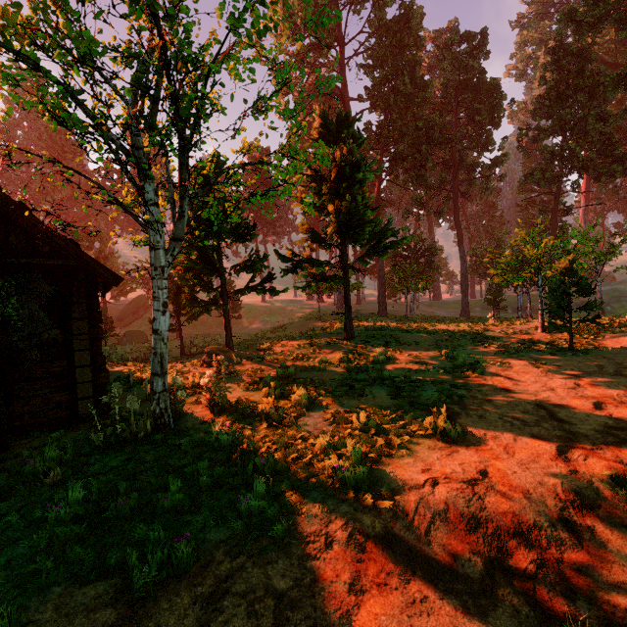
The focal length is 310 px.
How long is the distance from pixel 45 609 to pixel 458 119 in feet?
140

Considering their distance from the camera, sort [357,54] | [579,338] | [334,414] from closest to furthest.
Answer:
[334,414]
[579,338]
[357,54]

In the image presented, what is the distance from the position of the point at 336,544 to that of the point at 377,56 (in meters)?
40.1

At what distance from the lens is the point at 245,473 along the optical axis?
4.95 meters

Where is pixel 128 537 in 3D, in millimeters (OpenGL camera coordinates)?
(-2186, -2650, -3711)

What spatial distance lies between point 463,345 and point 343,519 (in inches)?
457

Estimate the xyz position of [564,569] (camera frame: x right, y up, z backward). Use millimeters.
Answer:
(2769, -2823, -3455)

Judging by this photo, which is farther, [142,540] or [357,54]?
[357,54]

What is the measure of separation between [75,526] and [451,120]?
4487 cm

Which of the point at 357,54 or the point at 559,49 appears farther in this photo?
the point at 357,54

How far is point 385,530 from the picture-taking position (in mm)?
3826

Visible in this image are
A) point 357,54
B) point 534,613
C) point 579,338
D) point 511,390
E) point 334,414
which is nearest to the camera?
point 534,613

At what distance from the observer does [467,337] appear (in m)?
15.7

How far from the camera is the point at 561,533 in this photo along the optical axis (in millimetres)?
3811

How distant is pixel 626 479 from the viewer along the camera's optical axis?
15.0 ft

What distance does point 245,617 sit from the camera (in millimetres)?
2873

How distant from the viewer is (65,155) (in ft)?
163

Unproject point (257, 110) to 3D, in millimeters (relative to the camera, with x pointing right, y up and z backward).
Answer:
(-1031, 3721, -5738)

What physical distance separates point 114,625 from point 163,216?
7476 millimetres

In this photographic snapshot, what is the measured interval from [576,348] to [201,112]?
15.5 m

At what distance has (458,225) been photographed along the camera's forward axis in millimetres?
32531

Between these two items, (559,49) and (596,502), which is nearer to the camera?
(596,502)

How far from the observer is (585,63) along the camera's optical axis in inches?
1014
